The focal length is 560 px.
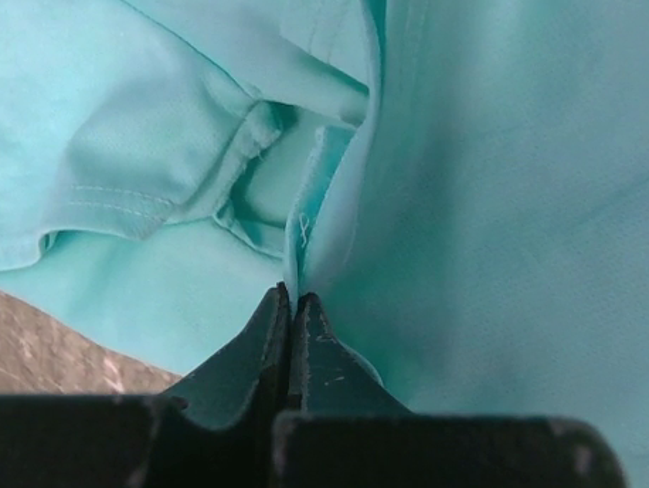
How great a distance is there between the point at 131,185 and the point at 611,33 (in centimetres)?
15.2

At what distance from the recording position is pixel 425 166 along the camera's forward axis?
15.9 cm

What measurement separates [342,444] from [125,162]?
6.94 inches

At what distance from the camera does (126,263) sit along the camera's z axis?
0.218 meters

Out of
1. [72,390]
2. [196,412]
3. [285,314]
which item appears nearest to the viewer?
[196,412]

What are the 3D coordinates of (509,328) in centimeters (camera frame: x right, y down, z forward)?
(5.3, 2.4, 16.0)

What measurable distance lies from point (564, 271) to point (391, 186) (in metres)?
0.053

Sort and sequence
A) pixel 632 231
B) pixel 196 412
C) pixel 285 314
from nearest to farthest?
pixel 196 412 < pixel 285 314 < pixel 632 231

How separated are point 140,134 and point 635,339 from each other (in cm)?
16.3

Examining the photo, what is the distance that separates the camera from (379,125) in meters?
0.156

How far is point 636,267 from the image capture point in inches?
5.79

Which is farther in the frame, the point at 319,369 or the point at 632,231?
the point at 632,231

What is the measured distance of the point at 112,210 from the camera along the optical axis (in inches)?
7.60

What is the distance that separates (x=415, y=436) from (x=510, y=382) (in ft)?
0.463

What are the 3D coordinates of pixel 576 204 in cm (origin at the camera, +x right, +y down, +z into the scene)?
(6.8, -1.0, 14.9)

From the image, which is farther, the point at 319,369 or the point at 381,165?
the point at 381,165

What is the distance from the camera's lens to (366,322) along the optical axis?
164 millimetres

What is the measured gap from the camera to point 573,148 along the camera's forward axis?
14.7cm

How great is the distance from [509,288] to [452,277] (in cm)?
1.6

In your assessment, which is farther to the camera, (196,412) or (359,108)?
(359,108)

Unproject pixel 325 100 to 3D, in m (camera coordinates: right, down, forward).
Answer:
(0.000, -0.044, 0.168)

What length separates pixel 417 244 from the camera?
162 millimetres

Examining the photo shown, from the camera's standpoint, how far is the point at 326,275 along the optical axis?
6.13 inches
